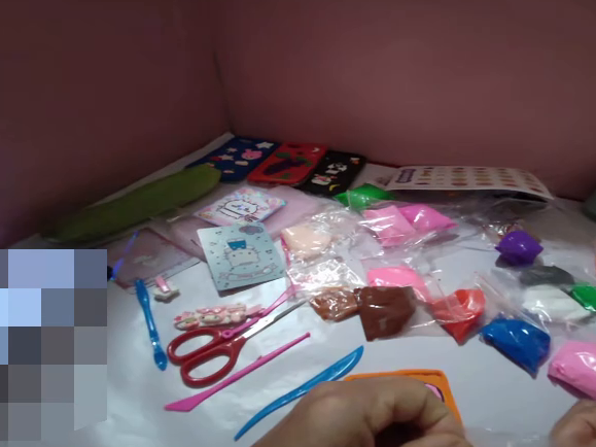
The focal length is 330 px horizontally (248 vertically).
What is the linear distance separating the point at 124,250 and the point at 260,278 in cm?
14.4

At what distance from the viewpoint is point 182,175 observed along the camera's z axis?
0.43 meters

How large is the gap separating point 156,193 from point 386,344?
31.7 centimetres

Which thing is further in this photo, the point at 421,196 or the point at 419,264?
the point at 421,196

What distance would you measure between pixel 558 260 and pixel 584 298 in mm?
68

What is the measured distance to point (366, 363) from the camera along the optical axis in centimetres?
24.3

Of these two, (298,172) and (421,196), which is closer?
(421,196)

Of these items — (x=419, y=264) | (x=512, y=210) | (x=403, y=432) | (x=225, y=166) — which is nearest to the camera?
(x=403, y=432)

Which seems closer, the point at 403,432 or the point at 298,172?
the point at 403,432

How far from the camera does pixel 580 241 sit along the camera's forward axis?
1.162 ft

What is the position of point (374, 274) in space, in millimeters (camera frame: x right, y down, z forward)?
(77, 67, 315)

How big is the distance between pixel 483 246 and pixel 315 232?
0.20m

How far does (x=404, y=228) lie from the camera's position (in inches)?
13.87

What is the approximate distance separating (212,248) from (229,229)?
0.110 feet

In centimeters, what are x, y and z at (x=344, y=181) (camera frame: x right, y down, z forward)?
(6.9, -8.0, 46.9)

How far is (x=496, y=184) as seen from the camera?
1.209ft

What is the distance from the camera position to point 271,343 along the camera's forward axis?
26.4cm

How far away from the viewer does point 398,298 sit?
268 millimetres

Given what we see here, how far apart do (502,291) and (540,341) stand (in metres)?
0.06

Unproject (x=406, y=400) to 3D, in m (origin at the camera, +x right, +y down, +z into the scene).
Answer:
(0.047, 0.102, 0.134)

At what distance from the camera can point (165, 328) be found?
28.4cm

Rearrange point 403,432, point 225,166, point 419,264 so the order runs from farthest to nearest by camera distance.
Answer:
point 225,166
point 419,264
point 403,432

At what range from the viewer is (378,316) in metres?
0.27
